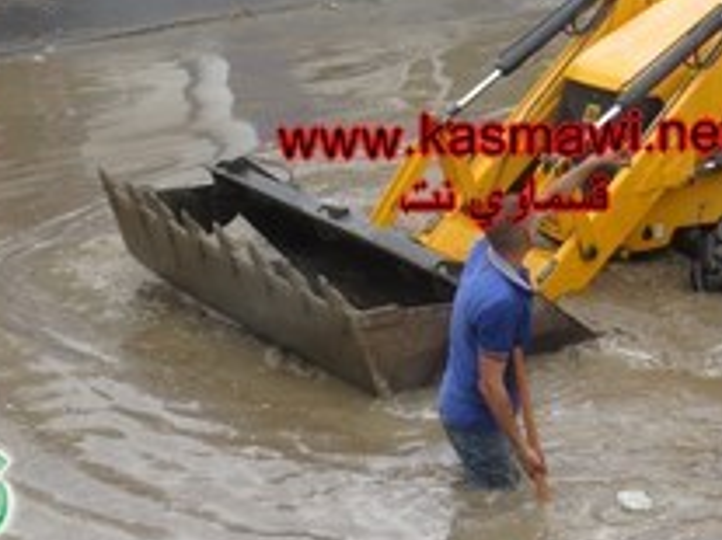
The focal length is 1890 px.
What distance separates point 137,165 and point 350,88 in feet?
8.07

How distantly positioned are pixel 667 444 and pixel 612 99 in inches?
72.2

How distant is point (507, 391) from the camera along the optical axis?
6.62 metres

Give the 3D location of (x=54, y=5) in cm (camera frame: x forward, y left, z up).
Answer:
(1739, 279, 242)

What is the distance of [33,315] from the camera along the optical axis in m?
9.05

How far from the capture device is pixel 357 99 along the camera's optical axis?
13443 mm

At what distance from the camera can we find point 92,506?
23.0ft

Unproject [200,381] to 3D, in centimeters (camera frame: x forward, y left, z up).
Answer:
(806, 67, -47)

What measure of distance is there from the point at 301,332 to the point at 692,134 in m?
1.93

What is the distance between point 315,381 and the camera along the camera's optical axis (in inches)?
311

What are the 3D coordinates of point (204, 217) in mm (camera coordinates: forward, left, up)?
(9141, 748, 254)

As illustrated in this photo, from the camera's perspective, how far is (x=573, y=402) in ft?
24.9

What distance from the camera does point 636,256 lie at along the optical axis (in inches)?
340

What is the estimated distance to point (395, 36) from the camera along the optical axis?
15796 mm

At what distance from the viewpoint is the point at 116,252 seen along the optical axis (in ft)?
32.5

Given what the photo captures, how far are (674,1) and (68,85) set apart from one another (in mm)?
6773
